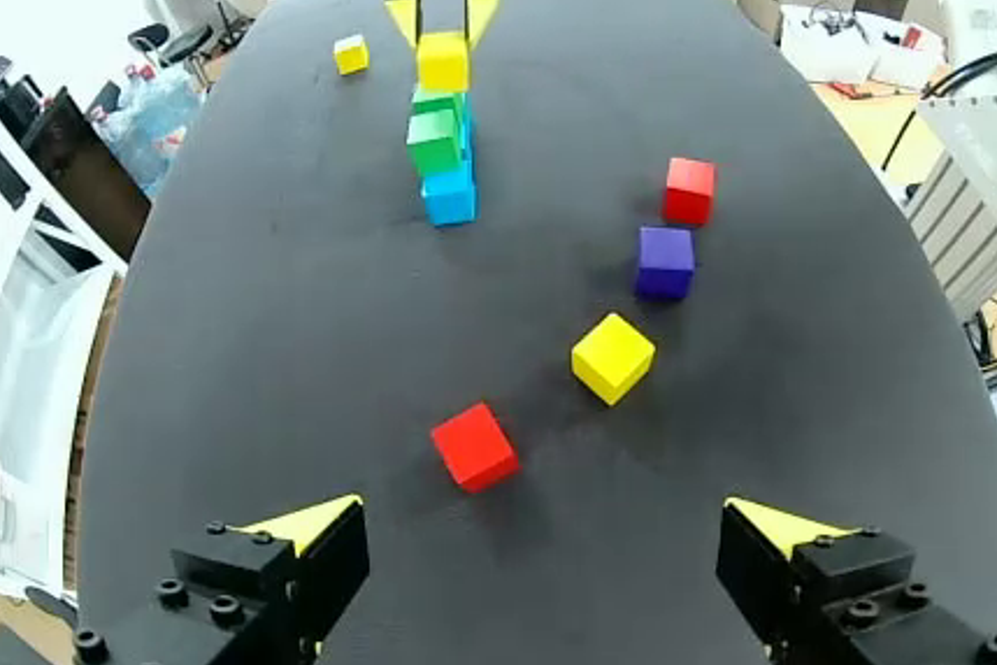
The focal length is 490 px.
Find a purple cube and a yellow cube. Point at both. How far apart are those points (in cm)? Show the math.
Purple cube: at (665, 247), depth ≈ 26.9 cm
Yellow cube: at (607, 361), depth ≈ 23.9 cm
Offset in the image plane ≈ 7.3 cm
Depth offset = 26.9 - 23.9 = 3.0 cm
Total distance = √(offset in the image plane² + depth offset²) = √(7.3² + 3.0²) = 7.9 cm
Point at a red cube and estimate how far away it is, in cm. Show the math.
Pixel: (479, 456)
Edge pixels: (446, 466), (503, 433)
Span in the image = √((503 - 446)² + (466 - 433)²) = 66 px
Physical span ≈ 3.1 cm
Depth = focal length · physical span / span in the image = 490 · 3.1 / 66 = 23.0 cm
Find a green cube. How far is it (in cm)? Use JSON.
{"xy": [433, 142], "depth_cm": 28.6}
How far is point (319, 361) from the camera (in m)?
0.283
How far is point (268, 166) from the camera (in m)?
0.382
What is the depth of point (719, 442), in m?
0.243
